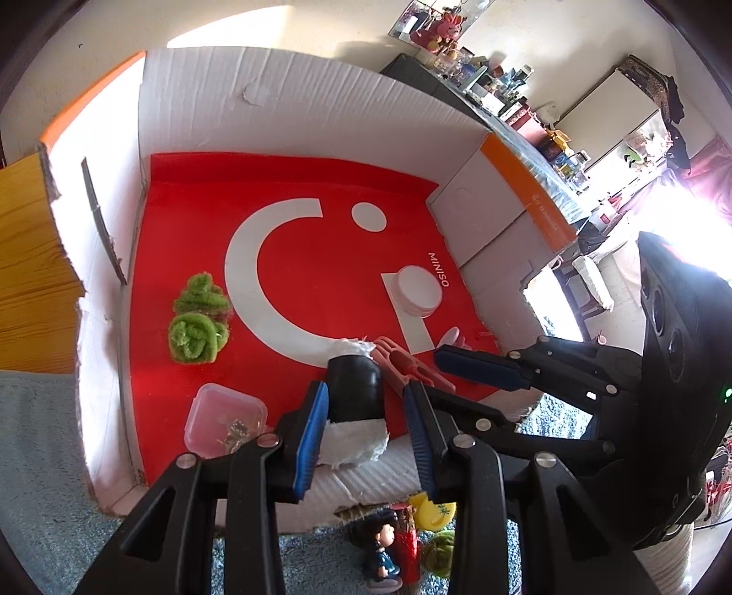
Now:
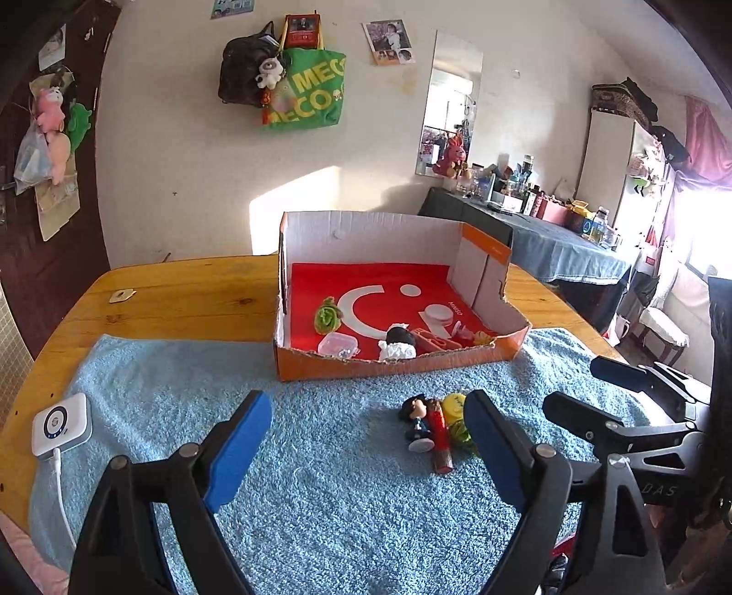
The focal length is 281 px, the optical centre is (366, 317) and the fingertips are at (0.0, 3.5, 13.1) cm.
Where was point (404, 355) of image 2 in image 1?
[370, 473]
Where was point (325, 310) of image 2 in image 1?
[188, 326]
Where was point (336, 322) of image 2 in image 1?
[217, 343]
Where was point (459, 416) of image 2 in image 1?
[439, 529]
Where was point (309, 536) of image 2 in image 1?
out of view
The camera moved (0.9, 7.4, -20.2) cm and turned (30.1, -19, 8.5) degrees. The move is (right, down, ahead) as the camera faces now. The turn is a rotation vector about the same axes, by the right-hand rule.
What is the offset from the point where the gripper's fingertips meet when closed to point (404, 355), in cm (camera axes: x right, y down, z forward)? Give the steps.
Match in image 1: (370, 473)
Lens distortion: large, but it has little effect on this depth
Corrected for the turn = (370, 473) rotated by (-30.1, 19, -8.5) degrees = (575, 820)
Parallax in y = 820 - 355 = 465 px
Pixels from centre = 820 - 317 = 503 px
Depth = (focal length * move down - pixels from centre * move ahead) / parallax = (281 * 7.4 - 503 * (-20.2)) / 465 = (2079.4 - (-10160.6)) / 465 = 12240 / 465 = 26.3 cm
Right of the camera = (x - centre x) * depth / focal length = (404 - 366) * 26.3 / 281 = 3.6 cm
Down from the camera = (y - centre y) * depth / focal length = (355 - 317) * 26.3 / 281 = 3.6 cm
From the fingertips = (right, down, depth) - fingertips = (3.6, 3.6, 26.3) - (0.0, 3.5, 13.1) = (3.6, 0.1, 13.2) cm
Would closing now pinch that exact spot? no
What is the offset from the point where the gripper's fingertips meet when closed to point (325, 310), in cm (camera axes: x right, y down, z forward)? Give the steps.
Match in image 1: (188, 326)
Lens distortion: large, but it has little effect on this depth
Corrected for the turn = (188, 326) rotated by (-30.1, 19, -8.5) degrees = (295, 501)
Parallax in y = 501 - 310 = 191 px
Pixels from centre = 501 - 317 = 184 px
Depth = (focal length * move down - pixels from centre * move ahead) / parallax = (281 * 7.4 - 184 * (-20.2)) / 191 = (2079.4 - (-3716.8)) / 191 = 5796.2 / 191 = 30.3 cm
Right of the camera = (x - centre x) * depth / focal length = (325 - 366) * 30.3 / 281 = -4.4 cm
Down from the camera = (y - centre y) * depth / focal length = (310 - 317) * 30.3 / 281 = -0.8 cm
From the fingertips = (right, down, depth) - fingertips = (-4.4, -0.8, 30.3) - (0.0, 3.5, 13.1) = (-4.4, -4.3, 17.2) cm
Would closing now pinch that exact spot? no
